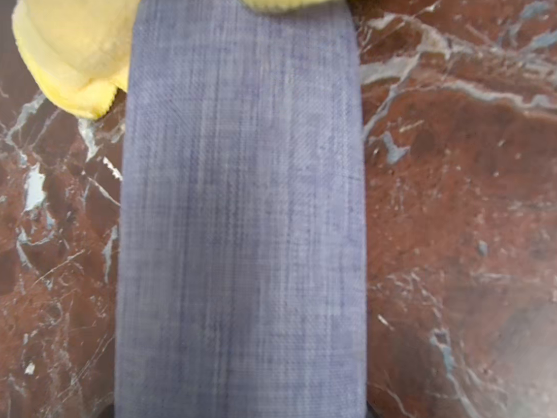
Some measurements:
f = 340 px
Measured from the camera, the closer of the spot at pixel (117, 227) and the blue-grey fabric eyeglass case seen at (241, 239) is the blue-grey fabric eyeglass case seen at (241, 239).
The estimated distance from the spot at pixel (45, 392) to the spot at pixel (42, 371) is 0.4 inches.
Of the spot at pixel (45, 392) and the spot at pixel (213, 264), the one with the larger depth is the spot at pixel (45, 392).
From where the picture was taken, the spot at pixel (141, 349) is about 2.7 inches away.
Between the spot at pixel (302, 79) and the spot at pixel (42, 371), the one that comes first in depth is the spot at pixel (302, 79).
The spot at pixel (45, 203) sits 5.9 inches from the camera.
